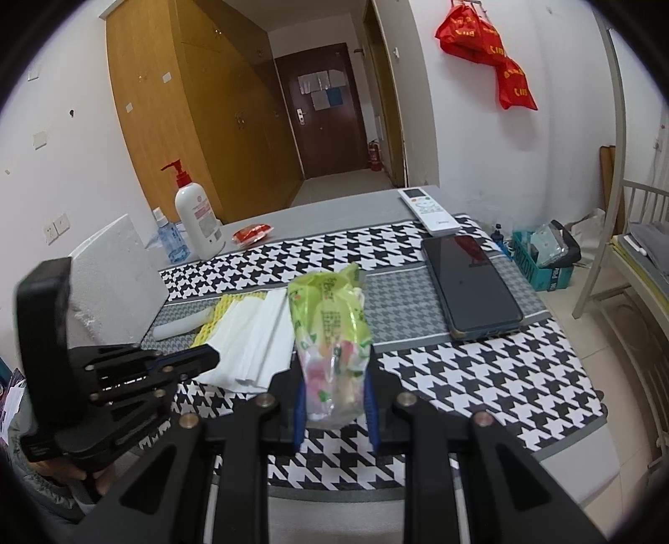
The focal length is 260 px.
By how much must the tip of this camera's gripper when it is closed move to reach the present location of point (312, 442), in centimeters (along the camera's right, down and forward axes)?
(-1.8, 8.0, 3.5)

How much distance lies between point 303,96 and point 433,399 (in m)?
3.965

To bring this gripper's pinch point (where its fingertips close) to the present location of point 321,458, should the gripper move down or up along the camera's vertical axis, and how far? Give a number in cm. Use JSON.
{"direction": "down", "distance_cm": 8.7}

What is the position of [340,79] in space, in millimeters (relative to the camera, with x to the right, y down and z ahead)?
(76, -2892, 2759)

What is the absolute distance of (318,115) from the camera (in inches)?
122.94

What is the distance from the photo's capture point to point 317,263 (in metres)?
0.352

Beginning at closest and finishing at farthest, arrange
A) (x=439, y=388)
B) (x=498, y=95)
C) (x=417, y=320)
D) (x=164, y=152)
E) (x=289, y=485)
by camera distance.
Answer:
(x=289, y=485), (x=439, y=388), (x=417, y=320), (x=498, y=95), (x=164, y=152)

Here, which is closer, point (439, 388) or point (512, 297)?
point (439, 388)

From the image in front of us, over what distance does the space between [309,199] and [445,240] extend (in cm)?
281.1

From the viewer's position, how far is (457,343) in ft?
0.671

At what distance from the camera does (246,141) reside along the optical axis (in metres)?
1.799

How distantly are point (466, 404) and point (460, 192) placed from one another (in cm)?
133.7

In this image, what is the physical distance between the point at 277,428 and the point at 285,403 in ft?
0.036

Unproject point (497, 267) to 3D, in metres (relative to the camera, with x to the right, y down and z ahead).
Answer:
(0.196, -0.021, 0.263)

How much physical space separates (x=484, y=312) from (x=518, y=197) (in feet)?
4.763

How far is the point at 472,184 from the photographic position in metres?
1.168

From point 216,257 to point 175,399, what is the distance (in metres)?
0.300

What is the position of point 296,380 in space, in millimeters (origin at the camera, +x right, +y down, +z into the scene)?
(-14, 36, 91)

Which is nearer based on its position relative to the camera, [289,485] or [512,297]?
[289,485]

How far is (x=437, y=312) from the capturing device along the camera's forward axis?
0.238 meters

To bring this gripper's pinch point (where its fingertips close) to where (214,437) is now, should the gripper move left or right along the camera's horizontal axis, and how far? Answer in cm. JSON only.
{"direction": "left", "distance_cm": 3.9}

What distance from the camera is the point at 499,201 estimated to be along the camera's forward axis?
1.201 m

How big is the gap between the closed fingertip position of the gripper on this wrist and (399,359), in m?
0.099

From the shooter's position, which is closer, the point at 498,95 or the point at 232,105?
the point at 498,95

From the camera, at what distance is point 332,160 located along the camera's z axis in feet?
11.661

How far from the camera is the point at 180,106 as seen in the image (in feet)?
3.333

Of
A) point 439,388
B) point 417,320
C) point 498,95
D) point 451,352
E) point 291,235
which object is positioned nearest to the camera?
point 439,388
